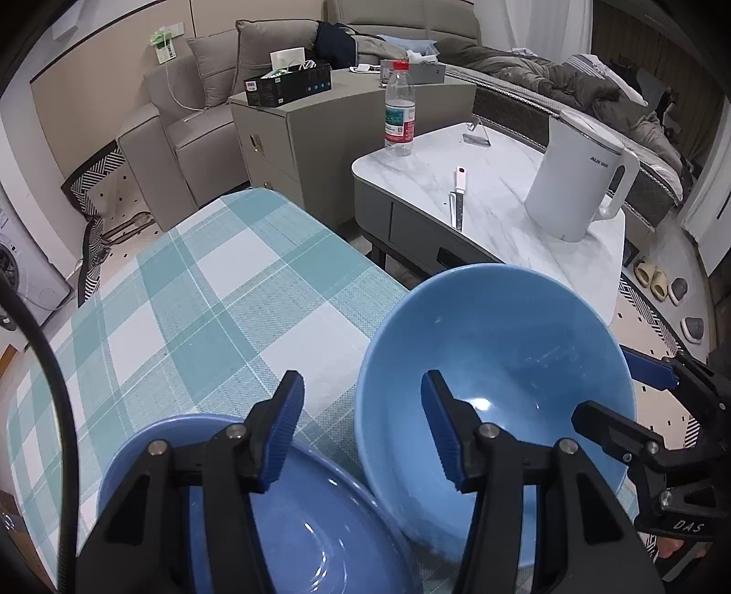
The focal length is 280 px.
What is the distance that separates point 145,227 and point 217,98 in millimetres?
757

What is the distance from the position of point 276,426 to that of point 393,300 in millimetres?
182

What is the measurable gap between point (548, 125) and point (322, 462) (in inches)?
55.22

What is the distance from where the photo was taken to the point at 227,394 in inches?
7.95

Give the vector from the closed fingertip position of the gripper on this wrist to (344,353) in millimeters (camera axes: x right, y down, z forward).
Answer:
(-15, 5, 92)

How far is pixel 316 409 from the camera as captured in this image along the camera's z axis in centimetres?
19.7

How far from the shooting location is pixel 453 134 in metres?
0.682

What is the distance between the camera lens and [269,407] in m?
0.089

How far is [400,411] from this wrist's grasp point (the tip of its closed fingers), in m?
0.043

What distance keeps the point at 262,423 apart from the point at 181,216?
1.246 metres

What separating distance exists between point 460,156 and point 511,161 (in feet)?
0.540

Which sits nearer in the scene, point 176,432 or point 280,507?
point 176,432

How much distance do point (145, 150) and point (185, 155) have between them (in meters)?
0.176

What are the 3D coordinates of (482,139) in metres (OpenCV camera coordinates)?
(0.349, -0.483, 0.668)

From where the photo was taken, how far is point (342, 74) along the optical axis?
70.3 cm

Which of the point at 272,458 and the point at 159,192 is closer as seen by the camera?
the point at 272,458

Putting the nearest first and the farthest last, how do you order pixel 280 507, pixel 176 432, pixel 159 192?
pixel 176 432
pixel 280 507
pixel 159 192

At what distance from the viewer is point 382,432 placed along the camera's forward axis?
12.8 cm

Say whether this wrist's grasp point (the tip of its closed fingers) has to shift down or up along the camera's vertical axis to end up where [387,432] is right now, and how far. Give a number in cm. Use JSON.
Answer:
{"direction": "down", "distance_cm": 3.2}

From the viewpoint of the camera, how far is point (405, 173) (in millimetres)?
532

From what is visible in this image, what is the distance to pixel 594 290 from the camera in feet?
1.189

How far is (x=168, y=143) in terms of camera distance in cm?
72.1

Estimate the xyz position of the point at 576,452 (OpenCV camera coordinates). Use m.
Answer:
(0.064, 0.045, 0.057)

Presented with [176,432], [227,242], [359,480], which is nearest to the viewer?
[176,432]

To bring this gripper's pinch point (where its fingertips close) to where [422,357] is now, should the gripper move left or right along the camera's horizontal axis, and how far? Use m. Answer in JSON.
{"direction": "right", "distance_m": 0.037}

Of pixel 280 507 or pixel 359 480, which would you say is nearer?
pixel 280 507

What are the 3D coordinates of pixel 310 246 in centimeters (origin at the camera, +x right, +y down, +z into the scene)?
(-5.6, -6.0, 28.9)
